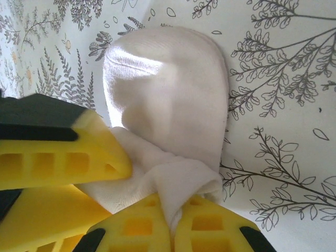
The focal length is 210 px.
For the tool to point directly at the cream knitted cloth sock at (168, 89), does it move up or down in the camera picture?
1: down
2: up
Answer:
2: up
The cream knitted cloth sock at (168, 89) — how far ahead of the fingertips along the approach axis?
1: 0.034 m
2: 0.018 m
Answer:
1: 0.034 m
